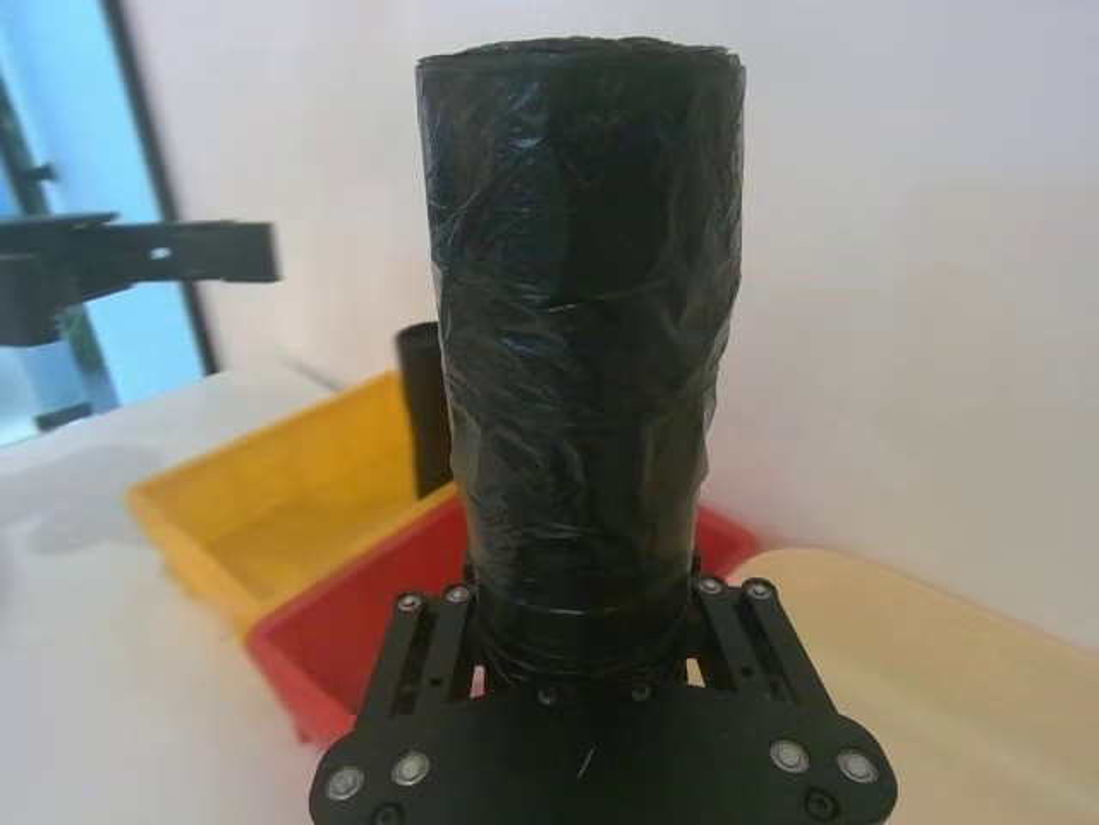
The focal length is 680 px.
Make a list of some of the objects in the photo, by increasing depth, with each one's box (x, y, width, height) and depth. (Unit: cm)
1. beige tray: [738, 550, 361, 275]; 35.1 cm
2. red plastic bin: [247, 498, 512, 248]; 37.6 cm
3. black cylinder: [395, 321, 58, 176]; 43.0 cm
4. yellow plastic bin: [129, 373, 326, 263]; 52.2 cm

